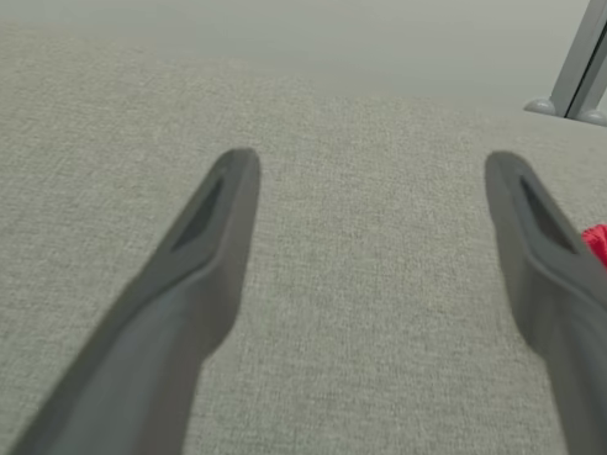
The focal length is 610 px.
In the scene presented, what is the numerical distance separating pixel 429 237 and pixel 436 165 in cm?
6.6

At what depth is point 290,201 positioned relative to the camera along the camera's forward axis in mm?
300

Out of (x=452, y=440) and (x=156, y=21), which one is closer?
(x=452, y=440)

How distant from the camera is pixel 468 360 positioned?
23.8 centimetres

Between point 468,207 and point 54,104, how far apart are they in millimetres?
232

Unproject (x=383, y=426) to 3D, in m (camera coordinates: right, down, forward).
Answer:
(0.028, 0.067, 0.217)

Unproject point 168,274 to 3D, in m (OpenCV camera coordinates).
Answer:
(-0.017, 0.006, 0.083)

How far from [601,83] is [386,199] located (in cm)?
52.6

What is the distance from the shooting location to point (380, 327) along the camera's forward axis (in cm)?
24.7

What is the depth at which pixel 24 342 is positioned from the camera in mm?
229

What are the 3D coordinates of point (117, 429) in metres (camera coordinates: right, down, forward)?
(-0.018, 0.020, 0.068)

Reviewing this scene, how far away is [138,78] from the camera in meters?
0.385

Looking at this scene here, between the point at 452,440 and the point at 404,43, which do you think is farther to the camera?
the point at 404,43

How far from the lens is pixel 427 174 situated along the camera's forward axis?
33.0 cm

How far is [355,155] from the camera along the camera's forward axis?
33.6cm

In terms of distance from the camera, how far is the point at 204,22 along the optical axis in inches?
28.40

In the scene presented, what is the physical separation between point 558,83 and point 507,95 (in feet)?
0.210

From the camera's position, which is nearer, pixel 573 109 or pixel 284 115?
pixel 284 115

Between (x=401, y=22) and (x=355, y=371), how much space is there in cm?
54.3

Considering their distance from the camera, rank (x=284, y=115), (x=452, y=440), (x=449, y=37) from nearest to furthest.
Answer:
(x=452, y=440)
(x=284, y=115)
(x=449, y=37)

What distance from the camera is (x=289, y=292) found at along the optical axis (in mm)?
255

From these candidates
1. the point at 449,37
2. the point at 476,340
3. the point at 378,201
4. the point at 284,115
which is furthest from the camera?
the point at 449,37
